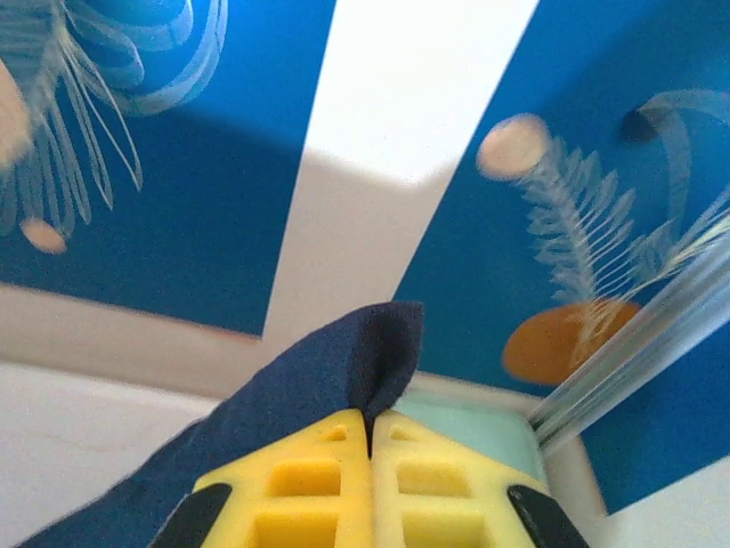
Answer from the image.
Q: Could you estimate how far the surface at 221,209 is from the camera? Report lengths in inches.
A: The surface at 221,209 sits about 15.8 inches away.
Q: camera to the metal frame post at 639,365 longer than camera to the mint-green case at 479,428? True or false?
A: False.
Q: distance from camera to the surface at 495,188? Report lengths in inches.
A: Roughly 14.8 inches from the viewpoint.
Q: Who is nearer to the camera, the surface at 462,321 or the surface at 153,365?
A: Looks like the surface at 462,321.
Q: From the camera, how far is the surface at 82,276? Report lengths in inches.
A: 18.3 inches from the camera.
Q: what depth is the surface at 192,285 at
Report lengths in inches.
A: About 18.4 inches from the camera.
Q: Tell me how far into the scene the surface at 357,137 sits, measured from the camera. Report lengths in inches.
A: 13.8 inches from the camera.
